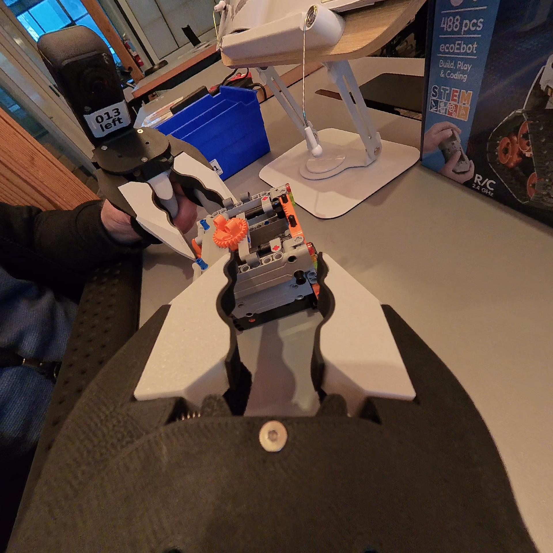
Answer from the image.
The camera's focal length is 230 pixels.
- distance from camera to the point at (461,222)?
- ~23.0 cm
- How far do you reckon the point at (81,377) is from the point at (255,55)?
- ~41.3 cm
- Checking: how far is the point at (255,55) from my camera right now?
- ~26.6 cm
